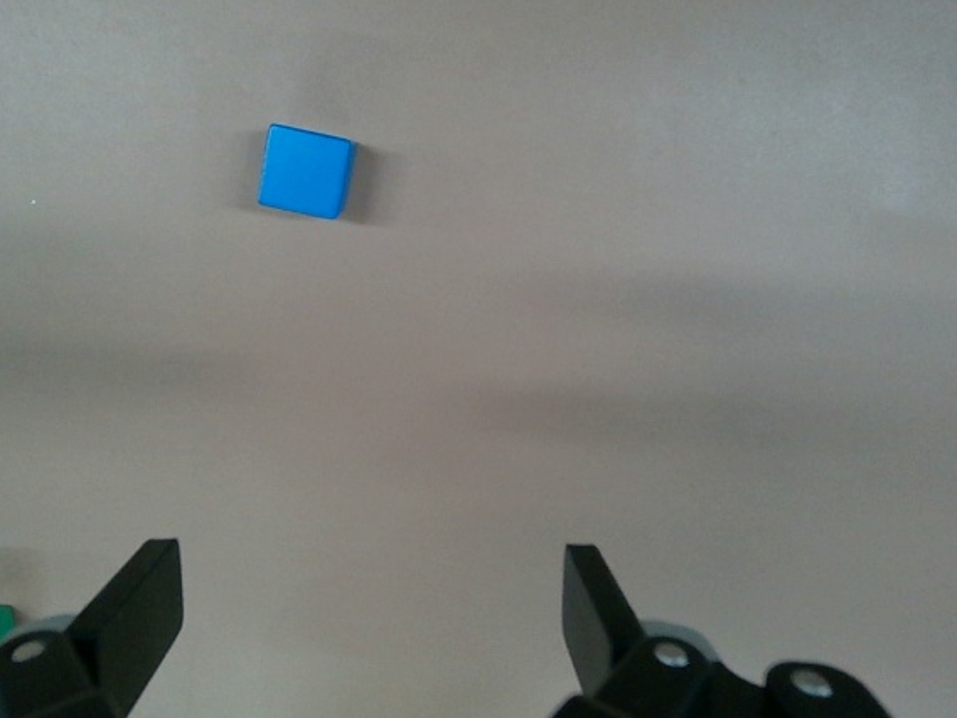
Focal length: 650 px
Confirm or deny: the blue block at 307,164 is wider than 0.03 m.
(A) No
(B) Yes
B
